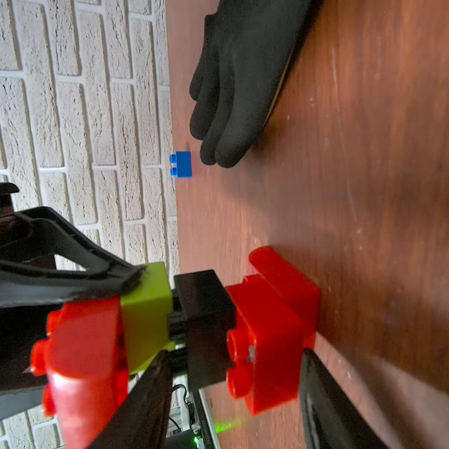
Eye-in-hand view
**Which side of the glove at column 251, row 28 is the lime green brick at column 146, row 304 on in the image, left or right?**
left

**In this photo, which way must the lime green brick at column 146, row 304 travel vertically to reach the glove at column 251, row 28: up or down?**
up

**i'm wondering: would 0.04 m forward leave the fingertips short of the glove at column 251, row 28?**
yep

